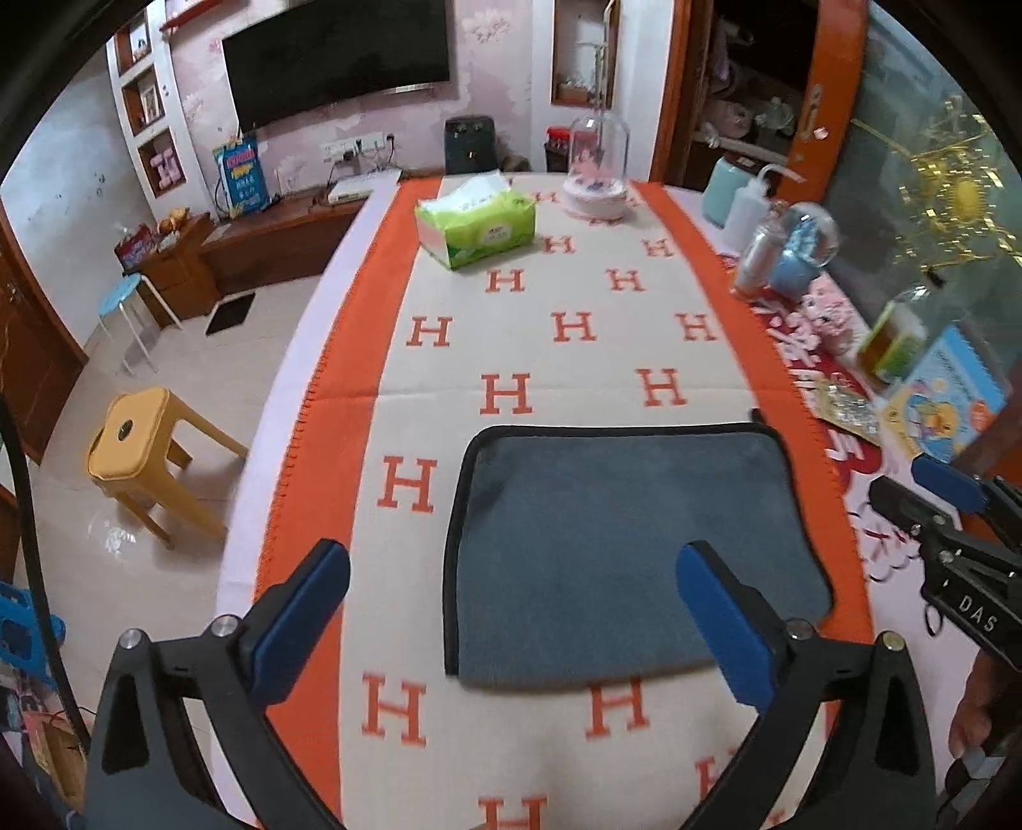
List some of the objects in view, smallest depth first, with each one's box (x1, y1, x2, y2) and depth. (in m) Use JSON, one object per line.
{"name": "dark gray mat", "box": [443, 423, 832, 690], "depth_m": 0.262}
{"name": "pink plush toy", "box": [801, 272, 855, 355], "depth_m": 0.359}
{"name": "orange and white tablecloth", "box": [218, 174, 974, 830], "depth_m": 0.377}
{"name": "glass bottle", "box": [731, 202, 788, 303], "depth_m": 0.393}
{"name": "green tissue pack", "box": [415, 171, 536, 269], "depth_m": 0.429}
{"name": "white pump bottle", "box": [721, 164, 804, 253], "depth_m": 0.453}
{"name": "glass dome ornament", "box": [562, 0, 630, 221], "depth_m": 0.522}

